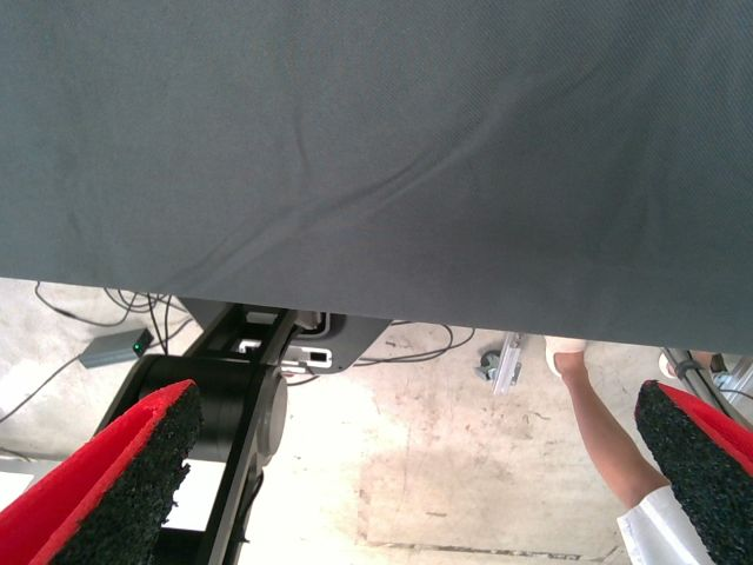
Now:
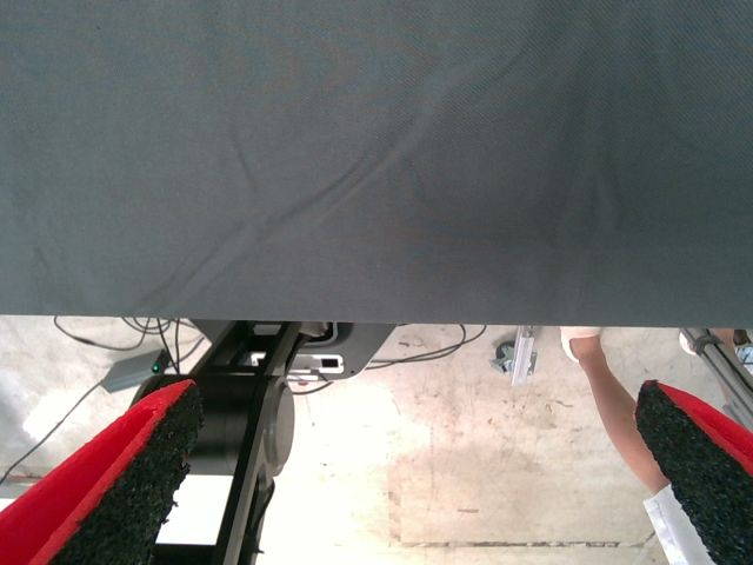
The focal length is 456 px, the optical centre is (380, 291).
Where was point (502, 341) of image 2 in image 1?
[488, 350]
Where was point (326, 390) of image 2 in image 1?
[310, 383]
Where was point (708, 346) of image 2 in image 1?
[690, 371]
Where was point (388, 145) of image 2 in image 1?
[451, 145]
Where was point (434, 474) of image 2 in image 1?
[407, 476]
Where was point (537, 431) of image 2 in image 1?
[512, 441]
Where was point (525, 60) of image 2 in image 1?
[599, 75]
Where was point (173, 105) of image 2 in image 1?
[239, 81]
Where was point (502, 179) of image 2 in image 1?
[557, 190]
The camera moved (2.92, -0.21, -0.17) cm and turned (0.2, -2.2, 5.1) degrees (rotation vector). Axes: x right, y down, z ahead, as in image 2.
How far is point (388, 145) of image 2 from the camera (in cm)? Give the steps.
In image 1: (451, 145)
Lens distortion: small
Corrected for the turn = (451, 145) rotated by (-0.2, 2.2, -5.1) degrees = (456, 139)
Shift in x = 456 - 388 = 68 px
Pixels from centre = 456 - 380 = 76 px
Depth = (focal length * move right - pixels from centre * move ahead) / shift = (456 * 2.92 - 76 * (-0.17)) / 68 = (1331.52 - (-12.92)) / 68 = 1344.44 / 68 = 19.8 cm
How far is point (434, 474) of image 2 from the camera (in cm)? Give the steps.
In image 1: (407, 476)
Lens distortion: small
Corrected for the turn = (407, 476) rotated by (-0.2, 2.2, -5.1) degrees = (441, 475)
Shift in x = 441 - 434 = 7 px, too small to triangulate
Depth ~ 199.1 cm
